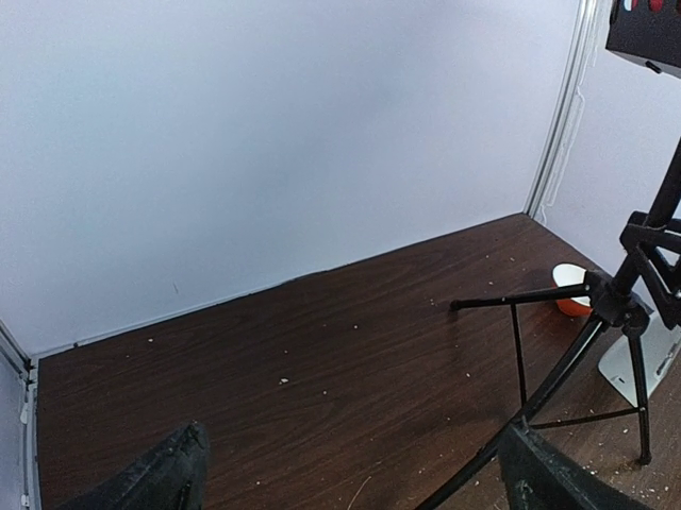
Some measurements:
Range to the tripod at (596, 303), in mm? About 256 mm
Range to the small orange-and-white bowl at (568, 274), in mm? About 601 mm
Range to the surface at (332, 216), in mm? About 580 mm
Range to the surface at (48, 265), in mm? About 367 mm
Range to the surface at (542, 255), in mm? About 721 mm
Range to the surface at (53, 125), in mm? About 290 mm
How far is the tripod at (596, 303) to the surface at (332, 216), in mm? About 419 mm
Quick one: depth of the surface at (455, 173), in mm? About 675 mm
